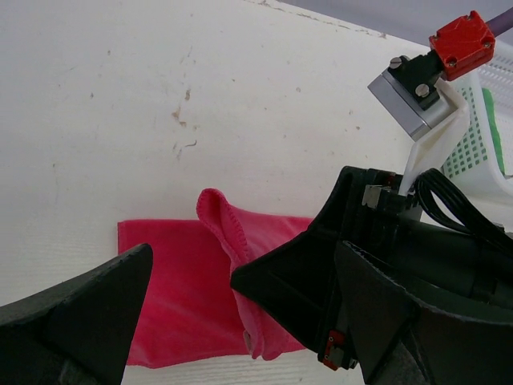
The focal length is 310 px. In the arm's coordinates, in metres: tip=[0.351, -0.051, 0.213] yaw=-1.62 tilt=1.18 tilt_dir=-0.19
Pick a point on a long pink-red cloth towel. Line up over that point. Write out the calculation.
Long pink-red cloth towel: at (195, 318)
Spot straight below the gripper: (189, 273)
Gap right in the picture ≈ 0.008 m
Gap up in the picture ≈ -0.044 m
Picture right, in the arm's axes = (cos(yaw), sin(yaw)) = (cos(-1.62), sin(-1.62)) = (-0.049, -0.999)
Picture up, in the arm's axes = (-sin(yaw), cos(yaw)) = (0.999, -0.049)
Move = gap right × picture right + gap up × picture up = 0.008 × (-0.049, -0.999) + (-0.044) × (0.999, -0.049) = (-0.044, -0.006) m
Target = tip + move = (0.351, -0.051) + (-0.044, -0.006) = (0.307, -0.057) m
Length of the move = √((-0.044)² + (-0.006)²) = 0.044 m
Lined up before moving (within 0.02 m)? 0.044 ≥ 0.02, so no
